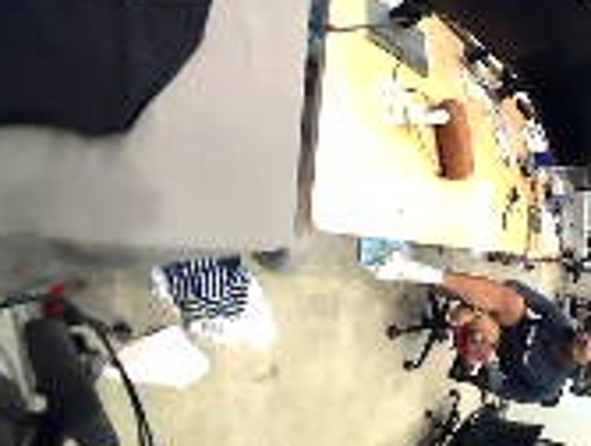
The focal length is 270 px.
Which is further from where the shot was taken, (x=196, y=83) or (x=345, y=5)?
(x=345, y=5)

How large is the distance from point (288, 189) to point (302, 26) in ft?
0.897

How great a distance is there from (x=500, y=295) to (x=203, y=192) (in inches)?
50.06

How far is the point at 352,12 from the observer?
1.676ft

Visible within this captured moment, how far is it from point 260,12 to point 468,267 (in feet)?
8.390

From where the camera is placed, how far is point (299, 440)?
4.181 feet

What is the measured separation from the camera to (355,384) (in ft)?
4.832

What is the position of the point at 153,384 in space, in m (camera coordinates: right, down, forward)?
(-0.595, 0.675, 0.956)

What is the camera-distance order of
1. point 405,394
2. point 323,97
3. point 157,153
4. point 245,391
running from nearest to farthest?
point 157,153 → point 323,97 → point 245,391 → point 405,394

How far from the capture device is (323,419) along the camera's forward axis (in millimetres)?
1355

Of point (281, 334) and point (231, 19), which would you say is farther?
point (281, 334)

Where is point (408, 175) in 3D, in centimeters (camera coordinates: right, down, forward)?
(24.8, -10.6, 56.9)

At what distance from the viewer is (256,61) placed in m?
0.342

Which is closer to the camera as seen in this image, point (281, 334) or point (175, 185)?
point (175, 185)

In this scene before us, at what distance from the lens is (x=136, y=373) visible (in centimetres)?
90.0

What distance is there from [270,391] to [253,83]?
1340mm

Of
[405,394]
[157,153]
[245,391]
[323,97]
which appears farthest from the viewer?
[405,394]

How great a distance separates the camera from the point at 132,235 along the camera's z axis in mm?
269

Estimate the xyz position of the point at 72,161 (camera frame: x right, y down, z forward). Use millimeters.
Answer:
(-238, -67, 236)

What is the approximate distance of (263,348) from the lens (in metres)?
1.200

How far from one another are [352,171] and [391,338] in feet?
4.843

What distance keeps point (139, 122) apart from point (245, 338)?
1.083 m

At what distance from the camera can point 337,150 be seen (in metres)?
0.474
